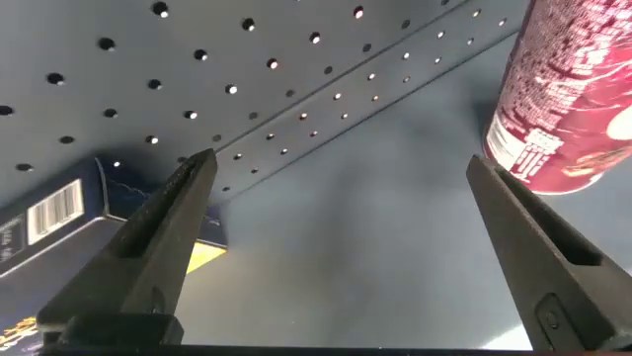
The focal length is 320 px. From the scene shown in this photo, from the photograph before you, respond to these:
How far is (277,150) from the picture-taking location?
23.5 centimetres

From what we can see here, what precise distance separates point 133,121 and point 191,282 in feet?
0.40

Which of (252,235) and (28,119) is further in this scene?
(252,235)

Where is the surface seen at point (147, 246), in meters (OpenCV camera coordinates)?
(-0.045, 0.017, 0.086)

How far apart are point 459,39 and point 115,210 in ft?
0.76

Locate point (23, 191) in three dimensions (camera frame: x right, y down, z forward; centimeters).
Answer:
(-15.1, 0.4, 16.6)

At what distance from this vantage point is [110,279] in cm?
7.3

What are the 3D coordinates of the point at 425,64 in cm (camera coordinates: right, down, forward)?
(7.6, -8.1, 21.8)

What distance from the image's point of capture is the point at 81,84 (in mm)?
142

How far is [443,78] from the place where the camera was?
0.750ft

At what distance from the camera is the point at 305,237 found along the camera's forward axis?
0.721 ft

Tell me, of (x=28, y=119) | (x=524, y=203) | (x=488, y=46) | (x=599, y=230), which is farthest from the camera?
(x=488, y=46)

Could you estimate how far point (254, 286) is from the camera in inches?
8.58

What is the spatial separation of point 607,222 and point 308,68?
0.19 meters

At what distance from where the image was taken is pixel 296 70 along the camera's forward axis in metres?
0.18

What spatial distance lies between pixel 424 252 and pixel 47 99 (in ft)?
0.69

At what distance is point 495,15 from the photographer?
0.710ft

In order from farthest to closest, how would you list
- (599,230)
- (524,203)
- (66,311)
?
(599,230), (524,203), (66,311)

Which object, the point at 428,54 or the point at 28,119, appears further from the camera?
the point at 428,54

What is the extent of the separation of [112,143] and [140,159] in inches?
0.78

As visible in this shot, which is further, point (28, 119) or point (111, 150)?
point (111, 150)

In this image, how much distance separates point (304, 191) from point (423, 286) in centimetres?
9.9

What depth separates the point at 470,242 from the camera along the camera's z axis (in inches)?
7.58
